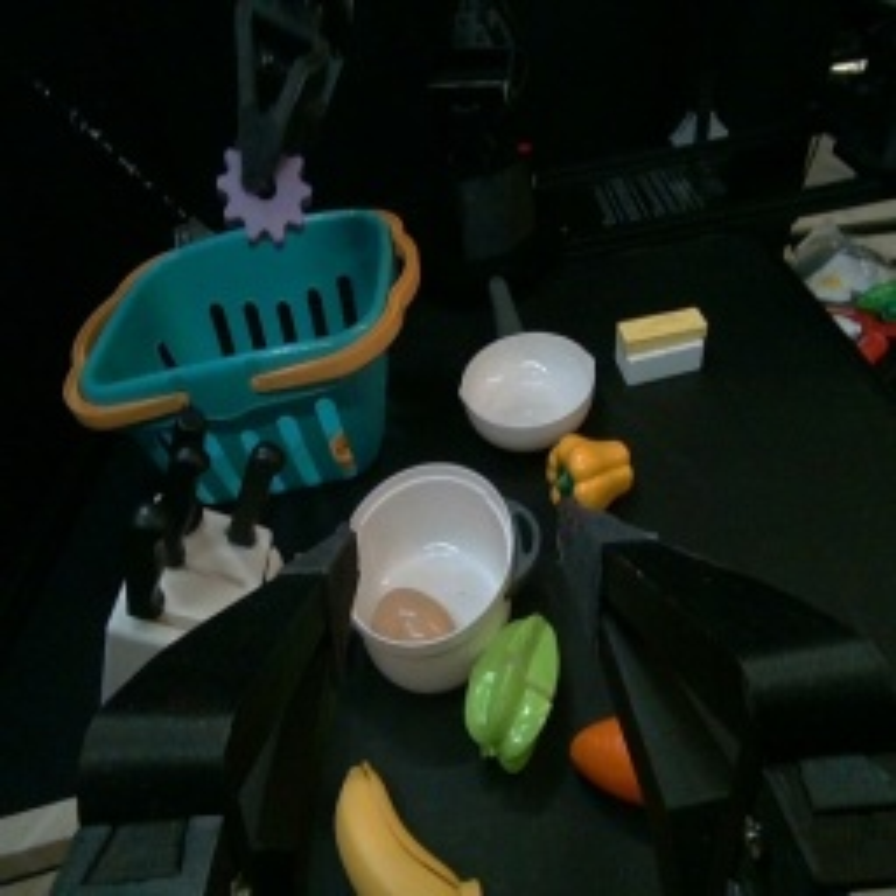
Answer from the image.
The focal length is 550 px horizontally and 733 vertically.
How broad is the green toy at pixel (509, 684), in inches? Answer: Best guess: 1.9 in.
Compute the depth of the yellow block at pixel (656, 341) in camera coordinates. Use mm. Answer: It's roughly 496 mm from the lens.
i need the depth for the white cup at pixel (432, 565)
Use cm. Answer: Depth: 41.4 cm.
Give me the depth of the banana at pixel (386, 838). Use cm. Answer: 28.9 cm, roughly.
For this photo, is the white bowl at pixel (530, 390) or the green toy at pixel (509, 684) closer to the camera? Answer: That's the green toy.
